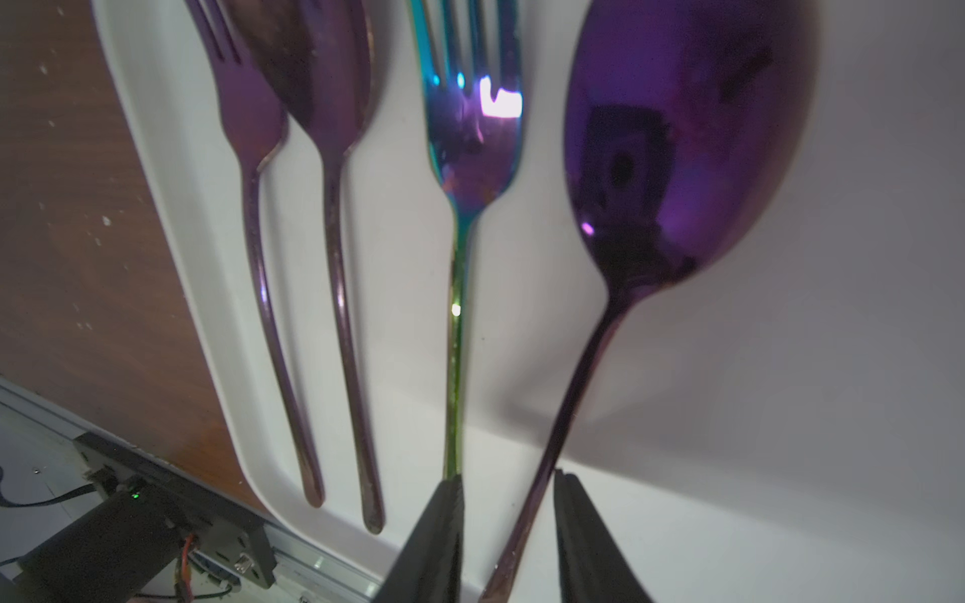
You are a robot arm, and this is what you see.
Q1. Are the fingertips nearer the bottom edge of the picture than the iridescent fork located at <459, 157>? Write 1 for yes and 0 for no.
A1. 1.

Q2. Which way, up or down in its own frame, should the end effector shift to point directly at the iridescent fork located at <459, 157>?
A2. Up.

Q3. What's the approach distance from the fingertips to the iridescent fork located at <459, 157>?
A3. ~1.9 centimeters.

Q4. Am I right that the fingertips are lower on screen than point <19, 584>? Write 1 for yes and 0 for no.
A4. 0.

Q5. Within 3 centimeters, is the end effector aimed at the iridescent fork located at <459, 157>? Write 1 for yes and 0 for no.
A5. 0

